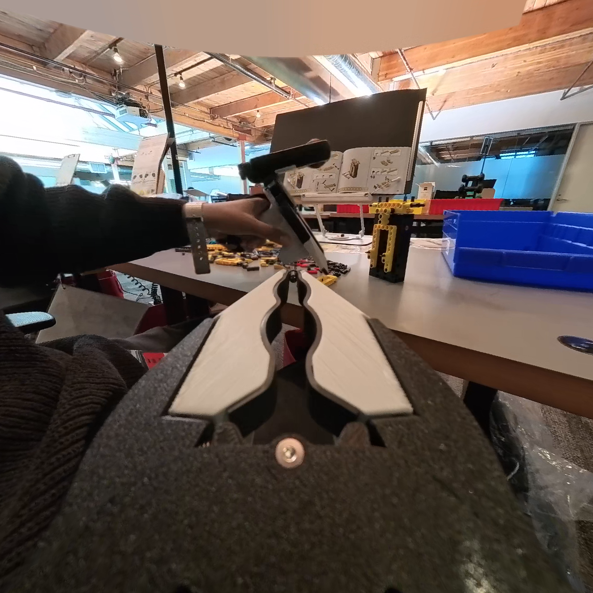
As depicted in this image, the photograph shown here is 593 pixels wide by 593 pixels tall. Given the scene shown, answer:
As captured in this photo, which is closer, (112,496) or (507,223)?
(112,496)

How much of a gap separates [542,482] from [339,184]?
769mm

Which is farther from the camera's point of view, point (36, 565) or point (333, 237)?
point (333, 237)

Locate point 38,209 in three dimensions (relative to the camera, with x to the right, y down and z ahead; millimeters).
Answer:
(-301, -101, 290)

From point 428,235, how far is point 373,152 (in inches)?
62.97

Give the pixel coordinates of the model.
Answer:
(389, 244)

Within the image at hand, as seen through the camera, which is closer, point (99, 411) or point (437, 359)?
point (99, 411)

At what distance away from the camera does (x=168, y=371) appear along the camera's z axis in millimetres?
75

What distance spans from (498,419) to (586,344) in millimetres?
423

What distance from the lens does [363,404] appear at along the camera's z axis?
0.066 metres

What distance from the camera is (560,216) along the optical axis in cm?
50.8

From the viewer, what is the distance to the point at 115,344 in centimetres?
27.8

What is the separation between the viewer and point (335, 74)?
3.738m

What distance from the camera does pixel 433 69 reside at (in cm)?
441.7

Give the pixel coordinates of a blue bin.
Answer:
(519,250)

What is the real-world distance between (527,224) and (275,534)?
2.533 ft

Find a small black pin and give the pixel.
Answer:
(292, 276)

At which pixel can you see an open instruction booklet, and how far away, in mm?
(353, 173), 707 mm

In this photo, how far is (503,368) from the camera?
207 mm

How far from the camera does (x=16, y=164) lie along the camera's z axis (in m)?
0.290

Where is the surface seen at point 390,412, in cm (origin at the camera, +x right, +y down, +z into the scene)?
(2.4, 3.0, 6.4)
